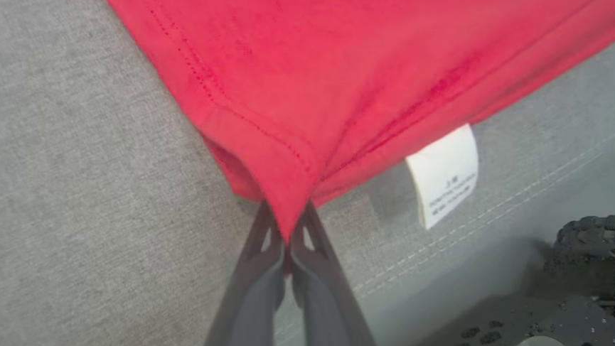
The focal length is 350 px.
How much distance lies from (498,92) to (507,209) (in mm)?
58

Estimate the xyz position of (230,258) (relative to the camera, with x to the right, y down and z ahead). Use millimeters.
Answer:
(-30, 33, 133)

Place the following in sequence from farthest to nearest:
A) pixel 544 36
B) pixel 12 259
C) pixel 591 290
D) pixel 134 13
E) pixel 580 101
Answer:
pixel 591 290 > pixel 580 101 > pixel 544 36 > pixel 134 13 > pixel 12 259

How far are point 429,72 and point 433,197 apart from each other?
0.172 ft

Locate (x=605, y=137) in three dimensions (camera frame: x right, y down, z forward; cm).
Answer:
(16.3, -2.0, 19.2)

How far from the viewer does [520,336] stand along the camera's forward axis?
37.8cm

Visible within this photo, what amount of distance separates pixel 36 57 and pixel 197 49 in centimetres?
6.0

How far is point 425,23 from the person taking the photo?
154mm

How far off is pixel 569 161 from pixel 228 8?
18.7 centimetres

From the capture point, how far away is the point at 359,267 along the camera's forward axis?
0.484ft

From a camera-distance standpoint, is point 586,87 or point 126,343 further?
point 586,87

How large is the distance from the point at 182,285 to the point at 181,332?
0.017 m

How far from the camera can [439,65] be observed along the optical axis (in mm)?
147

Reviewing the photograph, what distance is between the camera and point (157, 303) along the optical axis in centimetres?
12.5

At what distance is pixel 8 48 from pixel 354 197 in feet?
0.482

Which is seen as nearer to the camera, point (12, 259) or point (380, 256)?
point (12, 259)

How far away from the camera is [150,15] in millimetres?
137

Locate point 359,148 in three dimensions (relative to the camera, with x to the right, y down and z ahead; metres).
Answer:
(0.020, -0.010, 0.135)

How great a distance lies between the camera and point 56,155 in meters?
0.122

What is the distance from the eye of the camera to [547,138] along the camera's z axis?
0.181m

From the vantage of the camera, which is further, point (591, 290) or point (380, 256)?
point (591, 290)

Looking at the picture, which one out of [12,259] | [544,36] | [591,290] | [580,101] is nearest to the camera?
[12,259]

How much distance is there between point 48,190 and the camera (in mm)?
120
